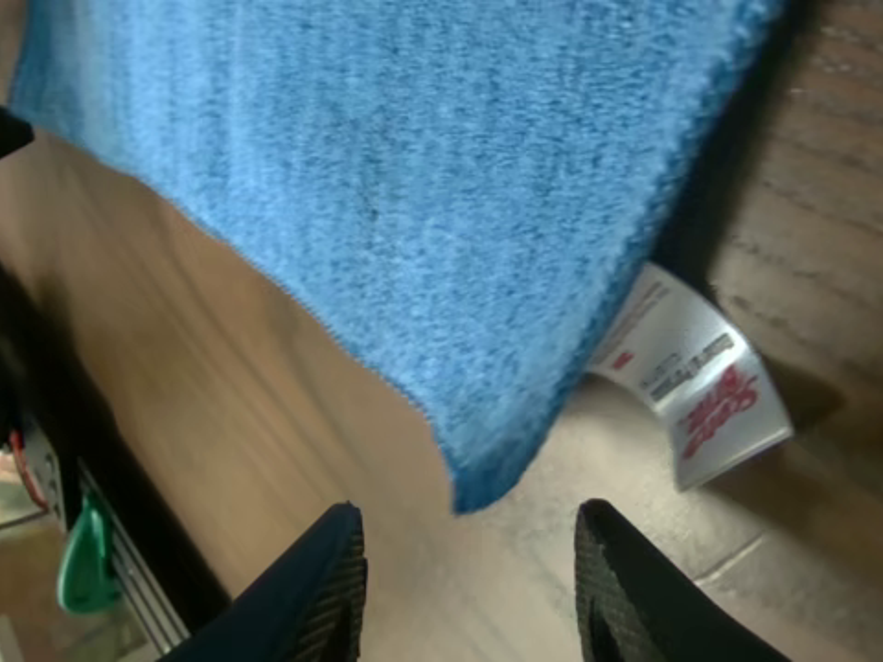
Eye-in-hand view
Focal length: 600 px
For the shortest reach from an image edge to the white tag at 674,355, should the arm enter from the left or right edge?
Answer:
Right.
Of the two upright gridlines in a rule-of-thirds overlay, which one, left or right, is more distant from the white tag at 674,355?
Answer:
Left.
